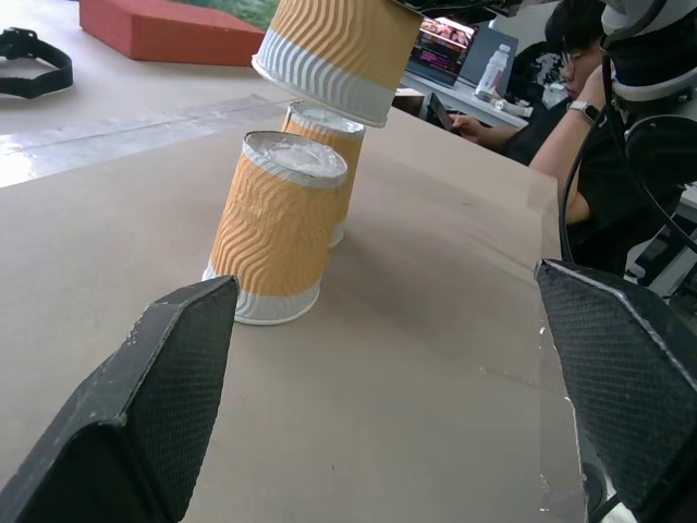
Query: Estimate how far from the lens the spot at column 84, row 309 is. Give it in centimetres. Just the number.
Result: 19
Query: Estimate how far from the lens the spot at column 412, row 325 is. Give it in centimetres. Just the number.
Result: 26
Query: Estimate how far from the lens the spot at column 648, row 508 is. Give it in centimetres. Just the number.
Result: 6
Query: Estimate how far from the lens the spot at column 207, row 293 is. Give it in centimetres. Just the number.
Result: 8
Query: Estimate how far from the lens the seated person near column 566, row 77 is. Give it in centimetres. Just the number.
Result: 94
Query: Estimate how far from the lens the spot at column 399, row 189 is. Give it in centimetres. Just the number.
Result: 44
